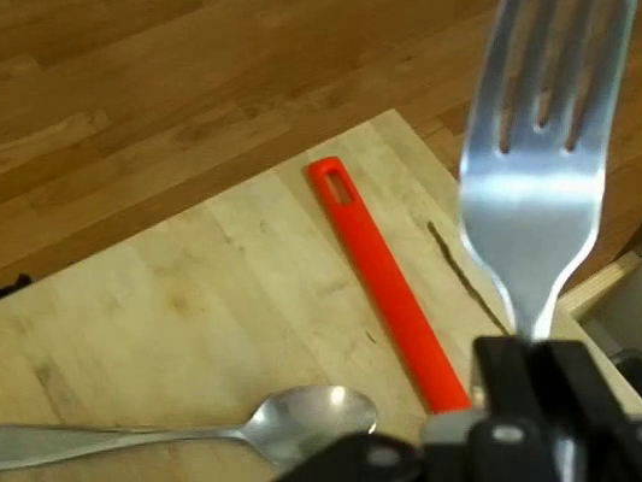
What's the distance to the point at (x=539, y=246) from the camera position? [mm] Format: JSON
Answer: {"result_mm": 173}
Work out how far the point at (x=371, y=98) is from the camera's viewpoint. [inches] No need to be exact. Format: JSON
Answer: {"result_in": 69}
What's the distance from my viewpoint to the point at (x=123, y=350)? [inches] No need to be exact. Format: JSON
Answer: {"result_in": 18}
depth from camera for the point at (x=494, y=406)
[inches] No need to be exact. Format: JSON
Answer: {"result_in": 5}
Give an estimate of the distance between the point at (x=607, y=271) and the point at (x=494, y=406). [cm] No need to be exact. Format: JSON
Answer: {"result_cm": 52}
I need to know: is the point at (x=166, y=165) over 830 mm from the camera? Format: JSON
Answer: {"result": true}
